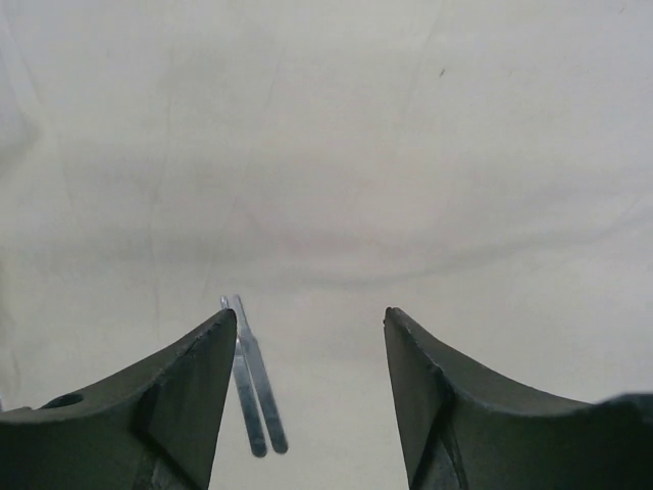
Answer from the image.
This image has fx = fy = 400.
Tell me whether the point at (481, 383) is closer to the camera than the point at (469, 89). yes
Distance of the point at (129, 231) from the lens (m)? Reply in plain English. The point at (129, 231) sits 0.250 m from the camera.
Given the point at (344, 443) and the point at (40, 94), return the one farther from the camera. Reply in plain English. Out of the point at (344, 443) and the point at (40, 94), the one further from the camera is the point at (344, 443).
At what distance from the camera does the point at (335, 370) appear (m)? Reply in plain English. The z-distance from the camera to the point at (335, 370) is 0.274 m.
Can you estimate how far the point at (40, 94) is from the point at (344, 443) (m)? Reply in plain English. The estimated distance from the point at (40, 94) to the point at (344, 443) is 0.299 m.
